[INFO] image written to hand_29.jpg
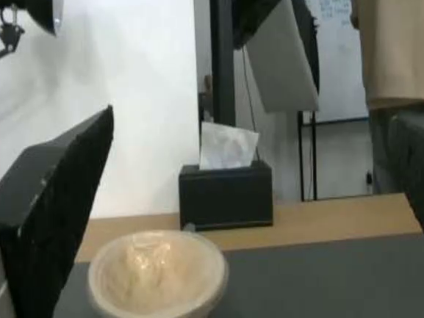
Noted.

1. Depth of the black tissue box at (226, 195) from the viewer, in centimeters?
75.6 cm
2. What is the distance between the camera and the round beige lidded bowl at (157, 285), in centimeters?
48.3 cm
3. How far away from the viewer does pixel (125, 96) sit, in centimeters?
90.9 cm
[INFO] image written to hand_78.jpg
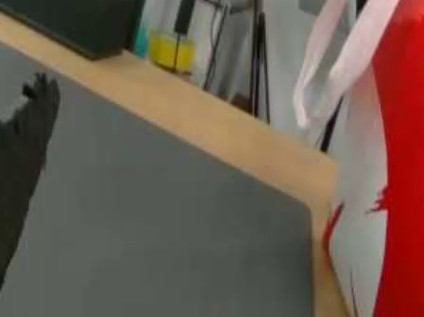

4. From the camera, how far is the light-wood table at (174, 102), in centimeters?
75.2 cm
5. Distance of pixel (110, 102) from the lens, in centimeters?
63.8 cm
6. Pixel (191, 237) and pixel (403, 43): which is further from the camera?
Pixel (191, 237)
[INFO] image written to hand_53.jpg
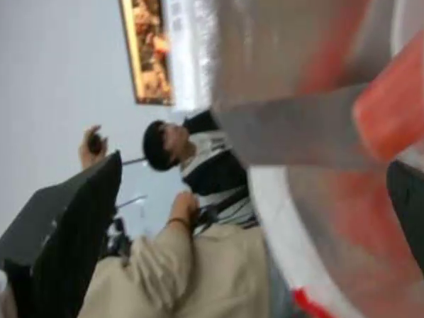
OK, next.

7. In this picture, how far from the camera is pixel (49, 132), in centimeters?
319.2 cm
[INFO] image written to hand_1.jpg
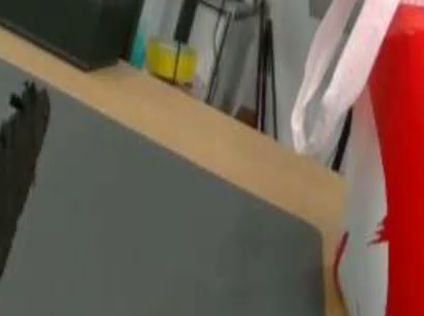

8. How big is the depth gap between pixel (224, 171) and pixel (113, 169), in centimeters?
11.8 cm
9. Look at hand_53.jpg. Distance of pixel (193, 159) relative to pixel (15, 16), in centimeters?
273.8 cm
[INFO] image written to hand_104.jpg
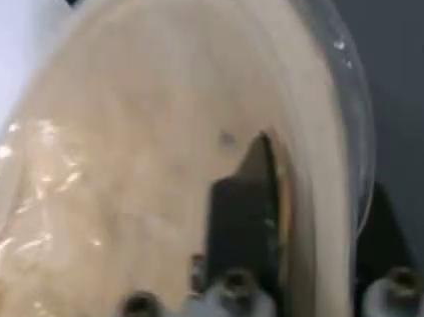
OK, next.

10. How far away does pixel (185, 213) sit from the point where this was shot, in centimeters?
17.8 cm
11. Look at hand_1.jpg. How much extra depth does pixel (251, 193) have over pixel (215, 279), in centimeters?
16.8 cm
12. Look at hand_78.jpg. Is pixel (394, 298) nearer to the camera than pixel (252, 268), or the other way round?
Pixel (394, 298)
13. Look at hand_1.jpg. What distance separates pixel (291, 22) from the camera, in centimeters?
294.3 cm
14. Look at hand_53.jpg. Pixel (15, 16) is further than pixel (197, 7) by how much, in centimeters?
342.6 cm
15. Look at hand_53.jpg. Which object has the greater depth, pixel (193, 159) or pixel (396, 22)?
Pixel (193, 159)
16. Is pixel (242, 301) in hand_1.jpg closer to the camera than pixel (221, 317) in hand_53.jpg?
Yes
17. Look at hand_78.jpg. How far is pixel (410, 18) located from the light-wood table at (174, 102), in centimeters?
48.0 cm
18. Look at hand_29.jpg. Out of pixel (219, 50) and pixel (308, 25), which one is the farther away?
Pixel (308, 25)
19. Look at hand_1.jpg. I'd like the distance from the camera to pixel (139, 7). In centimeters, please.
112.4 cm
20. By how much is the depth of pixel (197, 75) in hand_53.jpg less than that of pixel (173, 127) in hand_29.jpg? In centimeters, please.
57.9 cm
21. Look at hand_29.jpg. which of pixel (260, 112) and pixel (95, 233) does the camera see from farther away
Pixel (260, 112)
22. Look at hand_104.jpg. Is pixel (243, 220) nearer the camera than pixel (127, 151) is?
Yes
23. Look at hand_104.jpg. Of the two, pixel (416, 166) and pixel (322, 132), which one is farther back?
Pixel (416, 166)
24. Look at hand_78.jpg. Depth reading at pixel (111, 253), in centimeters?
40.7 cm
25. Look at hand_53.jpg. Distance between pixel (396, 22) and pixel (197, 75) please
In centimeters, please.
22.2 cm
